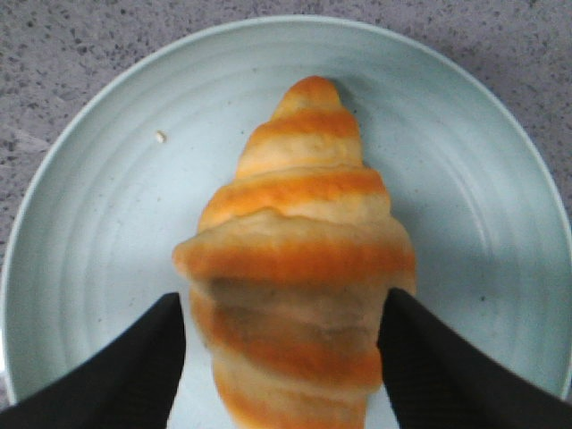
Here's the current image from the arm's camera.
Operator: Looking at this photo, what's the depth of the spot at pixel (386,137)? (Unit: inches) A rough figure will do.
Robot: 7
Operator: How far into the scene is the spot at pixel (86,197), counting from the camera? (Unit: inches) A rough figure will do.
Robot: 6
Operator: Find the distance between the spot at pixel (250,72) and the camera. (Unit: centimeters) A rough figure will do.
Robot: 17
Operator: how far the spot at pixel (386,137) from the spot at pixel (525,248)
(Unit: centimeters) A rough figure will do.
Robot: 7
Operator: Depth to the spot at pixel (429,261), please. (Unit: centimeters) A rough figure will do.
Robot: 18
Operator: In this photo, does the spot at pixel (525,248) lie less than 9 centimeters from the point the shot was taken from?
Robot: Nope.
